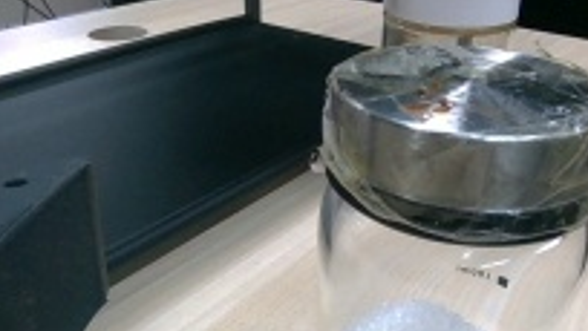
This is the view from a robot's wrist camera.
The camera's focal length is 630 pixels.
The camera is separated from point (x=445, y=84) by 11.9 centimetres.
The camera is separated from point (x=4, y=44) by 52.4 centimetres.
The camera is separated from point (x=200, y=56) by 45.9 centimetres.
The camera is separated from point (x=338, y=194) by 12.2 centimetres.
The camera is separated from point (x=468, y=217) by 10.5 centimetres.
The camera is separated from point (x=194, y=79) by 41.5 centimetres.
